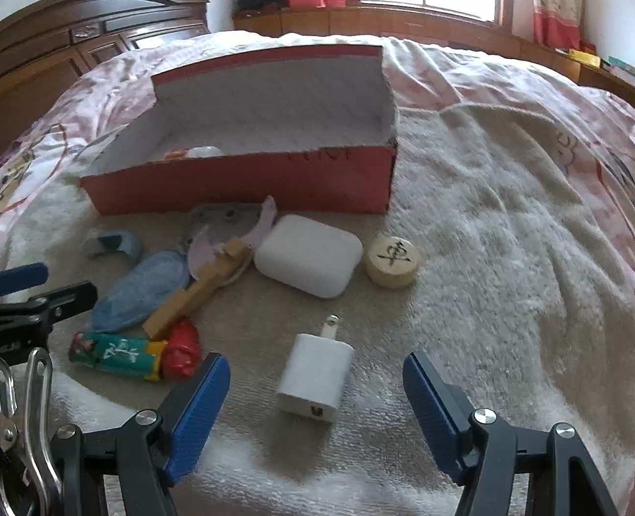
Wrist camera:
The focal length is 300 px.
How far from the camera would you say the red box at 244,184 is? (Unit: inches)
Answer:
7.8
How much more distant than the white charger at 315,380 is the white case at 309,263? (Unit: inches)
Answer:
1.9
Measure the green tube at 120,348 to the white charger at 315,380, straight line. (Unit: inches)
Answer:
4.5
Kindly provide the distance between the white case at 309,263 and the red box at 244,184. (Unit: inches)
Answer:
3.1
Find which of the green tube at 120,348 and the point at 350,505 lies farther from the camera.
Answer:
green tube at 120,348
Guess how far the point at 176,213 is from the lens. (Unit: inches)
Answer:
8.9
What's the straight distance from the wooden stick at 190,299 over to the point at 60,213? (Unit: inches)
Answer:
10.6
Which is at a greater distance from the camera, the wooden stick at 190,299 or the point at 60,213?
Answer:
point at 60,213
